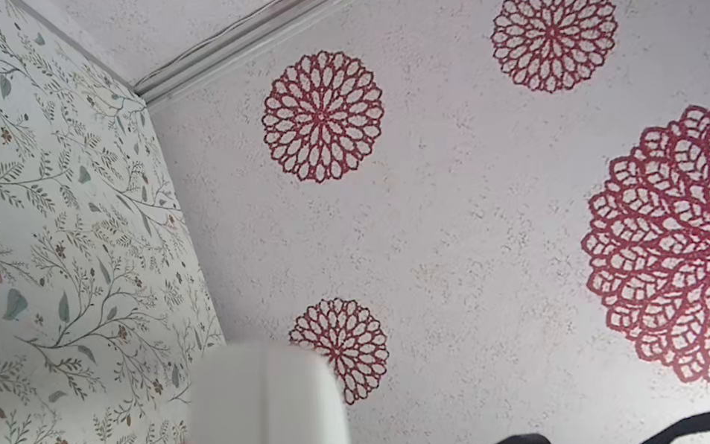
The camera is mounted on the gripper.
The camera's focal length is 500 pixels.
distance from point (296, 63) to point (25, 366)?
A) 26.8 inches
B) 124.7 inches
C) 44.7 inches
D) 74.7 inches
A

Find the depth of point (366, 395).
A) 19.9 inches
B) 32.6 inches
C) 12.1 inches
B

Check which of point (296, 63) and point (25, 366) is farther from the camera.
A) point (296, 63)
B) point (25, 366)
A

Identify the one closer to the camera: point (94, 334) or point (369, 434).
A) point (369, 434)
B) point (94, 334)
B

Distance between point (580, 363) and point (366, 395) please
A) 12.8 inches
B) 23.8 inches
A

